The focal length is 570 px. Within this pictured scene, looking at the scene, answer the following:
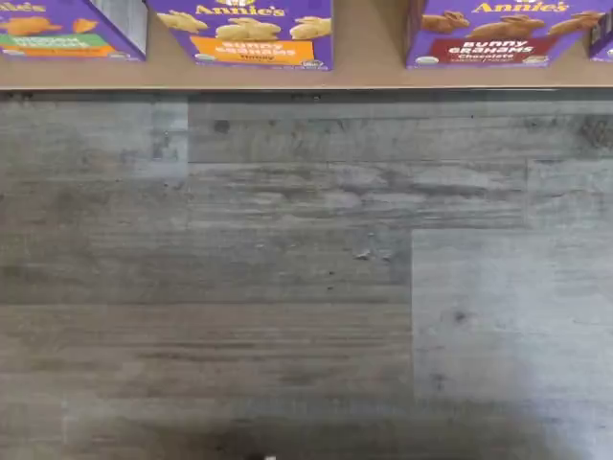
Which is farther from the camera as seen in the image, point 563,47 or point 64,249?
point 64,249

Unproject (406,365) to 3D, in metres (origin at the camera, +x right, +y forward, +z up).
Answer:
(0.100, 0.633, -0.137)

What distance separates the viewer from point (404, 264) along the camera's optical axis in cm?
63.5

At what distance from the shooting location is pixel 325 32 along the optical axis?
18.57 inches

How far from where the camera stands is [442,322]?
24.88 inches

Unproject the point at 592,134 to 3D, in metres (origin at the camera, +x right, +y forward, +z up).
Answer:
(0.301, 0.630, 0.114)

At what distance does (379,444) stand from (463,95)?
0.392 meters

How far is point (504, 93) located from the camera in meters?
0.635

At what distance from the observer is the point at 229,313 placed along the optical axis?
0.642 metres

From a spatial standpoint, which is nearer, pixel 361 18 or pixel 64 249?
pixel 361 18

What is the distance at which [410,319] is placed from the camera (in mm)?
633

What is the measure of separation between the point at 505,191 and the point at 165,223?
0.377m

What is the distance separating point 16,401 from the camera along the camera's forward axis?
65.1 cm

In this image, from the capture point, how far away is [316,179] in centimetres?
64.1

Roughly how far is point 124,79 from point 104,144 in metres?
0.101

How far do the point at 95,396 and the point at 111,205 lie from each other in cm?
21.3

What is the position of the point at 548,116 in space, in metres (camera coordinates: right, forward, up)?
(0.254, 0.632, 0.135)

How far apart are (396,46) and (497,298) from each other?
286 mm

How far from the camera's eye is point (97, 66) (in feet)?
1.890

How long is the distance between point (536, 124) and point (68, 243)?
0.535m

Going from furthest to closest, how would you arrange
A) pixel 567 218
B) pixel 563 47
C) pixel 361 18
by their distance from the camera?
pixel 567 218, pixel 361 18, pixel 563 47

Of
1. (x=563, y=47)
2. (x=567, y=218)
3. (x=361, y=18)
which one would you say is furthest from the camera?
(x=567, y=218)

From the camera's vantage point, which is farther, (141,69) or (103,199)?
(103,199)
